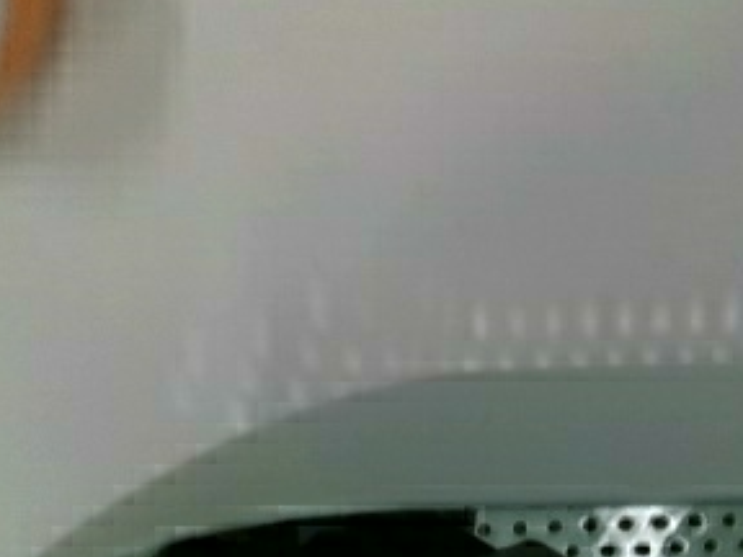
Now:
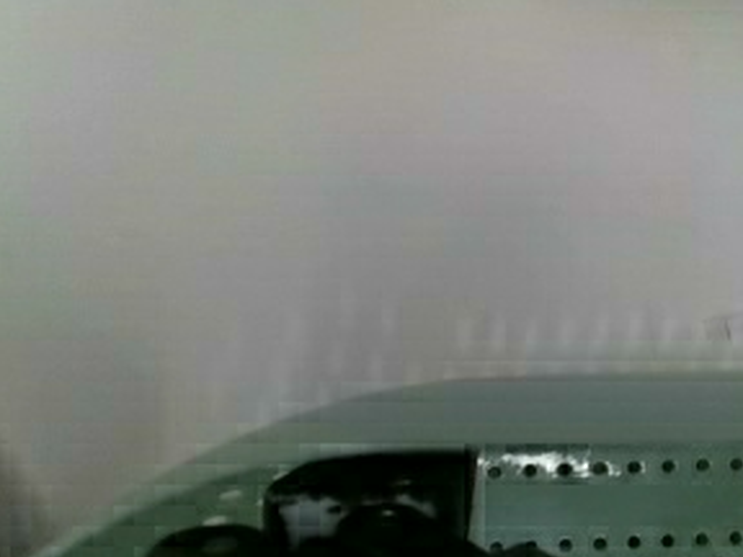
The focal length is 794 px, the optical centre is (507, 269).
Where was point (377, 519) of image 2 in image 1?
on the gripper
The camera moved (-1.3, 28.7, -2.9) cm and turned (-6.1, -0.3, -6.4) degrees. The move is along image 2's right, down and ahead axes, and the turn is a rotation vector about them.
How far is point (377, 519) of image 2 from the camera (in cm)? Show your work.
Same point in image 1: it moves with the camera, so can't triangulate
Estimated depth: about 10.2 cm
